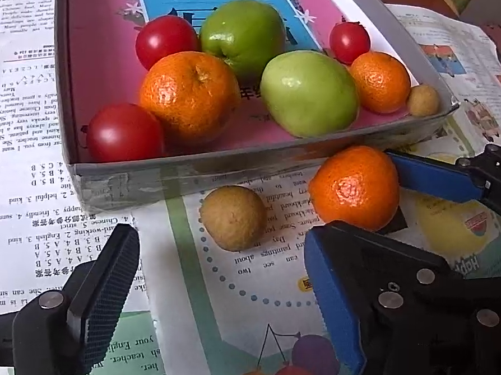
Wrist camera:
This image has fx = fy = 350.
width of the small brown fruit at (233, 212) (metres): 0.024
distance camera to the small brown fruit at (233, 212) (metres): 0.132
